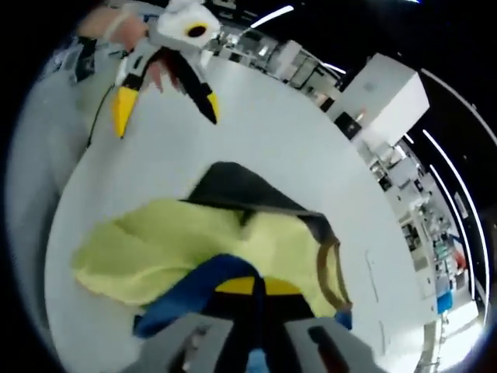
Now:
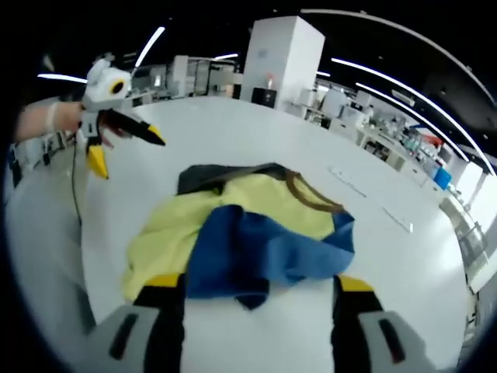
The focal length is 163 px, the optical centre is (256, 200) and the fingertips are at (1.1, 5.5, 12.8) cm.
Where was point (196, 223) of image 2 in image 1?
[187, 259]
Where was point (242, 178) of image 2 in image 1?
[279, 217]
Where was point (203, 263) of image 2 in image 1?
[162, 319]
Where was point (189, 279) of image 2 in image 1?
[138, 328]
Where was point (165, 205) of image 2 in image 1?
[166, 206]
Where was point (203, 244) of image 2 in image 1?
[178, 296]
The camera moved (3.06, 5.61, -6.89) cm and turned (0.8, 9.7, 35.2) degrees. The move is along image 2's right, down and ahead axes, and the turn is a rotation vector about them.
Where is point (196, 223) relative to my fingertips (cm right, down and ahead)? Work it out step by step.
Same point in image 1: (187, 259)
Lens distortion: too large to triangulate
Depth by eye ≈ 17.5 cm
Right of the camera ≈ -6.9 cm
Down from the camera ≈ 2.6 cm
Offset = (right, down, depth) - fingertips = (-6.9, 2.6, 17.5) - (1.1, 5.5, 12.8) = (-8.0, -2.9, 4.7) cm
Between the fingers? no
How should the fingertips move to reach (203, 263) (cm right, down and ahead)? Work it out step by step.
Same point in image 1: (162, 319)
Lens distortion: too large to triangulate
Depth by eye ≈ 14.3 cm
Right of the camera ≈ -5.2 cm
Down from the camera ≈ 6.1 cm
Offset = (right, down, depth) - fingertips = (-5.2, 6.1, 14.3) - (1.1, 5.5, 12.8) = (-6.3, 0.6, 1.5) cm
Between the fingers? no
